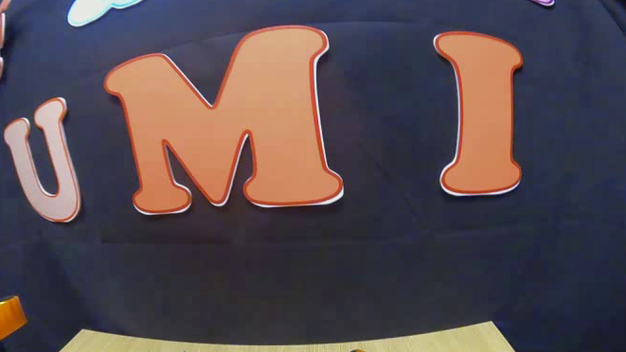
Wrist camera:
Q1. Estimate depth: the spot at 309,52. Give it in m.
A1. Around 0.404 m.

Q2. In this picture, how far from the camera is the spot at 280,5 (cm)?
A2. Around 39.1 cm.

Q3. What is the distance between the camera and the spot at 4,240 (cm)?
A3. Around 41.4 cm.

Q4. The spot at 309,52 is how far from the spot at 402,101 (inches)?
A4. Around 6.0 in.

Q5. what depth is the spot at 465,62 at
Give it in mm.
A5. Around 395 mm.

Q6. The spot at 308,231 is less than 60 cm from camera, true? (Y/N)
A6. Y.

